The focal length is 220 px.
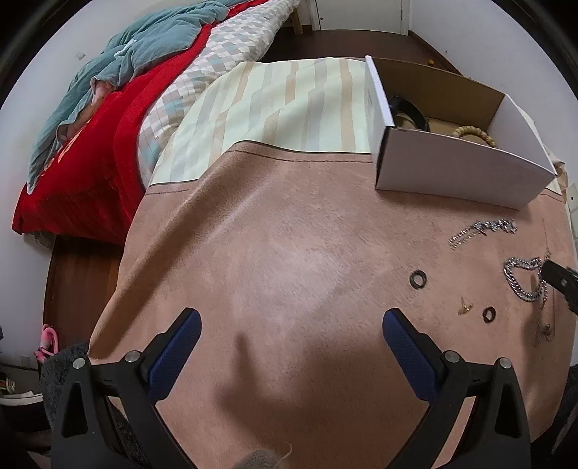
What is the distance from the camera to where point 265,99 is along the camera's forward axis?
23.2 centimetres

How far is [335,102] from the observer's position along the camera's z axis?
0.203 metres

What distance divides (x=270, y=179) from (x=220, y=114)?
13.8 cm

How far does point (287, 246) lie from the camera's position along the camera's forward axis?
0.167 metres

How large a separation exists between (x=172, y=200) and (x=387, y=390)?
254mm

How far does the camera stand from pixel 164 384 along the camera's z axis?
6.3 centimetres

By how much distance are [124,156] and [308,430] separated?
0.381 meters

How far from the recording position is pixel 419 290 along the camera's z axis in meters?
0.138

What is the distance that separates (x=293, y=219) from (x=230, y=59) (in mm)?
428

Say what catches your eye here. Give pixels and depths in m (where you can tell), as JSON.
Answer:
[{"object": "white cardboard box", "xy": [459, 173], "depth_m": 0.125}, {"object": "red blanket", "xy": [90, 144]}, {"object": "thinner silver chain", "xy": [481, 229]}, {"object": "pink cover", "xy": [289, 253], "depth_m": 0.165}, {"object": "black band", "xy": [408, 110]}, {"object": "small earring", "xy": [466, 307], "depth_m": 0.125}]

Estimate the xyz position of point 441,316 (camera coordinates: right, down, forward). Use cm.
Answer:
(11.0, 5.2, 12.8)

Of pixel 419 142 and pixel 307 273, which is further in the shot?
pixel 307 273

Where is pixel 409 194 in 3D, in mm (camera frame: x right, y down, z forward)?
(100, -42, 164)

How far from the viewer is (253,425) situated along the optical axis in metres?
0.124

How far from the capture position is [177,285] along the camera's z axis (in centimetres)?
17.1

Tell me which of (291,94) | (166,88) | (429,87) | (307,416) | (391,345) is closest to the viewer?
(391,345)

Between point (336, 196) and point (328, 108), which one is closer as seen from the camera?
point (336, 196)

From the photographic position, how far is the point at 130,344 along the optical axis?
0.523ft
